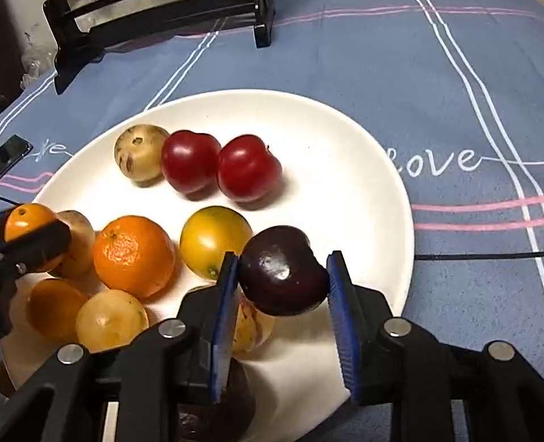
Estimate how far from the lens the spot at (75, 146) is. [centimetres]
I'd estimate 31.6 centimetres.
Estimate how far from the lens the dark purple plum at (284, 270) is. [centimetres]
I'd estimate 10.8 centimetres.
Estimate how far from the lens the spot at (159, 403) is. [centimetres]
I'd estimate 5.8 centimetres.
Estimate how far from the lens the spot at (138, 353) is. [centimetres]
I'd estimate 7.1 centimetres.
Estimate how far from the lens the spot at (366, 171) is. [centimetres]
I'd estimate 18.7 centimetres.
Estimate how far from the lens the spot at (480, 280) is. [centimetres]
I'd estimate 15.2 centimetres.
